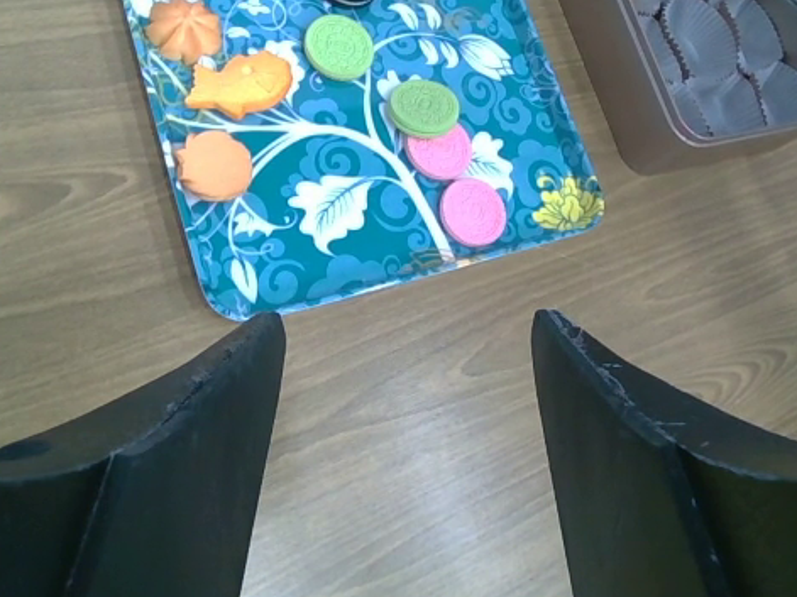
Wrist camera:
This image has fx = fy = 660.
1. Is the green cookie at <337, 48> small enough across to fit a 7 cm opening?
yes
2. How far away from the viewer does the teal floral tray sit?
38.2 cm
